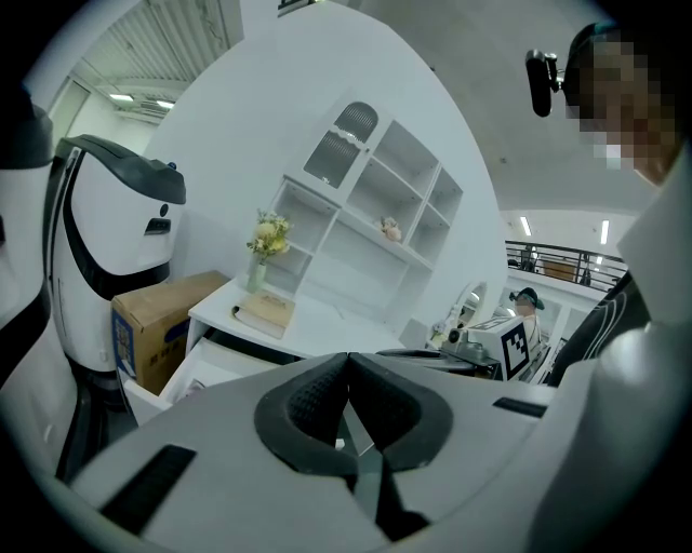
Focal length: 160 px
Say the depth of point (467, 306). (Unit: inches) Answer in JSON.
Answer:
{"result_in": 66.4}
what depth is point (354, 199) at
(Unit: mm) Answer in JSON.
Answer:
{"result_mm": 1019}
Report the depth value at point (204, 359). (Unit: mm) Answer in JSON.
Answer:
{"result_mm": 406}
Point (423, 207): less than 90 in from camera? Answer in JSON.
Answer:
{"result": true}
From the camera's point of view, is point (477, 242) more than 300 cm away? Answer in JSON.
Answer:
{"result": false}
